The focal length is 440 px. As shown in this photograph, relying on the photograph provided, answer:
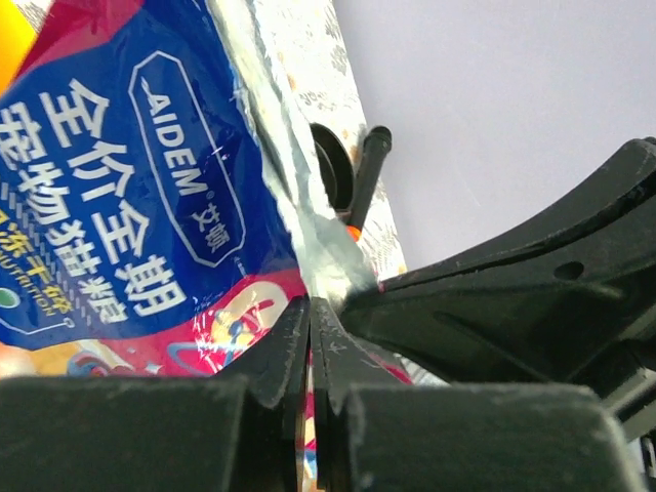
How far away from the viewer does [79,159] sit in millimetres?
161

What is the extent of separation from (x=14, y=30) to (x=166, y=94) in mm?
245

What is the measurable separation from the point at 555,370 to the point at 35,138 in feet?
0.668

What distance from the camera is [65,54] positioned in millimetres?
149

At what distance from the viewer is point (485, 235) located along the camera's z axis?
0.788 meters

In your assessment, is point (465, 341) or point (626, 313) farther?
point (465, 341)

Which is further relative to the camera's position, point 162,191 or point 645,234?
point 162,191

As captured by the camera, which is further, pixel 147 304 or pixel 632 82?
pixel 632 82

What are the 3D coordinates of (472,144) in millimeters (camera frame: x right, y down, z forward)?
(246, -174, 763)

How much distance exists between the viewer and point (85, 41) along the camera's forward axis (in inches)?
5.77

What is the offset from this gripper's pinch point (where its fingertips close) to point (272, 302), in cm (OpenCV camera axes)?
(-1.7, 0.3, 3.3)

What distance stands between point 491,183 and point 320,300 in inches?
27.38

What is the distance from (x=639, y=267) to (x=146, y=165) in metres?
0.163

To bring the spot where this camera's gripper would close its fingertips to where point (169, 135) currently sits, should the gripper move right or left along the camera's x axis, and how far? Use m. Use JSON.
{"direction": "left", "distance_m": 0.050}

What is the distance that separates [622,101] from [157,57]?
70.8 cm

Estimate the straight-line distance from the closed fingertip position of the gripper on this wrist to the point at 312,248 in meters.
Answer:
0.020

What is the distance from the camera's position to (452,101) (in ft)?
2.502

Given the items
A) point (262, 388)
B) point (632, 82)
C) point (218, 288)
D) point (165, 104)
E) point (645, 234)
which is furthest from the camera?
point (632, 82)

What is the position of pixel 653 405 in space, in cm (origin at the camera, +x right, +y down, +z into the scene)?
(10.1, 4.9, 13.8)

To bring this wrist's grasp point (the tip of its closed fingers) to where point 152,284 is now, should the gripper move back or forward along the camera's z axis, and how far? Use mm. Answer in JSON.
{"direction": "forward", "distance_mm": 32}

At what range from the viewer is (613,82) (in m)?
0.644

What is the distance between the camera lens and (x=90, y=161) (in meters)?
0.161

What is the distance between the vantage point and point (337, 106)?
2.461ft

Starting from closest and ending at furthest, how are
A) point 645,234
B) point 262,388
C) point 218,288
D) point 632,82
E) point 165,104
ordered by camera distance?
point 262,388 < point 645,234 < point 165,104 < point 218,288 < point 632,82

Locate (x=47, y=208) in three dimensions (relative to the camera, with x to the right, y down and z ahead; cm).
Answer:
(-10.9, -1.5, 16.7)

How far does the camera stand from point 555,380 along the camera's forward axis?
15.1 centimetres

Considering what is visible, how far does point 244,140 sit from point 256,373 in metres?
0.097
